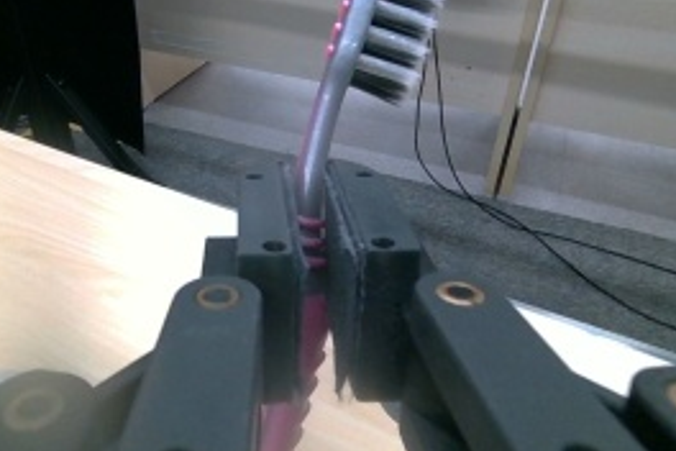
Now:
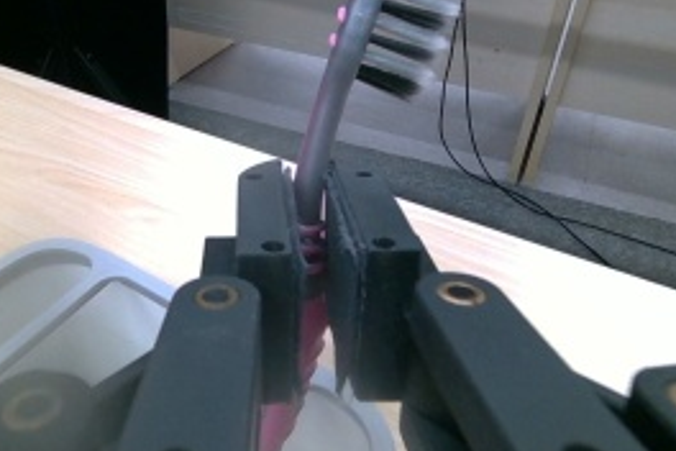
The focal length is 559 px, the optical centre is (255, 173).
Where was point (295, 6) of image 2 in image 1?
[268, 27]
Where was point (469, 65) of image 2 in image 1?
[442, 83]
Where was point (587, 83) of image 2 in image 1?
[557, 99]
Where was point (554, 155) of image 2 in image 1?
[528, 168]
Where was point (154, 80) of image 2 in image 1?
[128, 103]
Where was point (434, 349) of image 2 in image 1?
on the gripper
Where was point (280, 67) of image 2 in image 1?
[256, 85]
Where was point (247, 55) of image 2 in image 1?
[221, 75]
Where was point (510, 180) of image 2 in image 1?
[487, 195]
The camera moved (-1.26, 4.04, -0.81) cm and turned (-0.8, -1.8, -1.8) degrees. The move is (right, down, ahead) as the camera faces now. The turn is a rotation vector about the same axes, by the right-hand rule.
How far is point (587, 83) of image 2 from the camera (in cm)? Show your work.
Match in image 1: (557, 99)
Lens distortion: small
With the camera's turn undone = (557, 99) rotated by (0.8, 1.8, 1.8) degrees = (583, 100)
Parallax in y = 100 − 83 = 17 px
Pixels from centre = 100 − 173 = -73 px
Depth = (focal length × move down − pixels from centre × move ahead) / parallax = (559 × 4.04 − (-73) × (-0.81)) / 17 = (2258.36 − 59.13) / 17 = 2199.23 / 17 = 129.4 cm
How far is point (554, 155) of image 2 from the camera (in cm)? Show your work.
Match in image 1: (528, 168)
Lens distortion: small
With the camera's turn undone = (528, 168) rotated by (0.8, 1.8, 1.8) degrees = (550, 169)
Parallax in y = 169 − 155 = 14 px
Pixels from centre = 169 − 173 = -4 px
Depth = (focal length × move down − pixels from centre × move ahead) / parallax = (559 × 4.04 − (-4) × (-0.81)) / 14 = (2258.36 − 3.24) / 14 = 2255.12 / 14 = 161.1 cm
